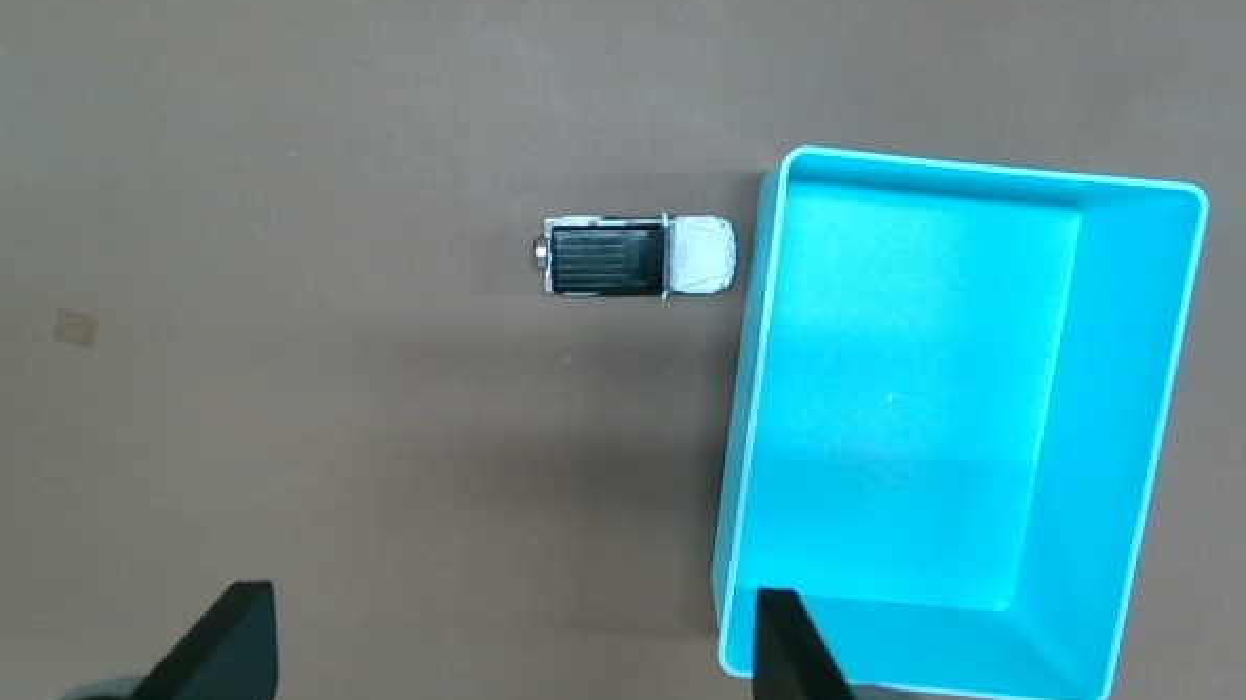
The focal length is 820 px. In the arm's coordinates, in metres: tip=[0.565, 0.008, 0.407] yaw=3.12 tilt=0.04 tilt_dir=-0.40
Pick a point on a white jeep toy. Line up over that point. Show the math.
White jeep toy: pixel (633, 254)
Spot straight below the gripper: (575, 335)
Offset right in the image: about 0.040 m
Offset up in the image: about 0.059 m
Image right, in the arm's axes = (cos(yaw), sin(yaw)) = (cos(3.12), sin(3.12)) = (-1.000, 0.022)
Image up, in the arm's axes = (-sin(yaw), cos(yaw)) = (-0.022, -1.000)
Move = offset right * image right + offset up * image up = 0.040 * (-1.000, 0.022) + 0.059 * (-0.022, -1.000) = (-0.041, -0.058) m
New position = tip + move = (0.565, 0.008) + (-0.041, -0.058) = (0.524, -0.050) m
Length of the move = sqrt((-0.041)^2 + (-0.058)^2) = 0.071 m
Lined up before the move (within 0.02 m)? 0.071 >= 0.02, so no
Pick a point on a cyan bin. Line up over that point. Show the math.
Cyan bin: pixel (738, 437)
Spot straight below the gripper: (575, 335)
Offset right in the image: about 0.103 m
Offset up in the image: about -0.056 m
Image right, in the arm's axes = (cos(yaw), sin(yaw)) = (cos(3.12), sin(3.12)) = (-1.000, 0.022)
Image up, in the arm's axes = (-sin(yaw), cos(yaw)) = (-0.022, -1.000)
Move = offset right * image right + offset up * image up = 0.103 * (-1.000, 0.022) + (-0.056) * (-0.022, -1.000) = (-0.102, 0.058) m
New position = tip + move = (0.565, 0.008) + (-0.102, 0.058) = (0.463, 0.066) m
Length of the move = sqrt((-0.102)^2 + 0.058^2) = 0.117 m
Lined up before the move (within 0.02 m)? 0.117 >= 0.02, so no
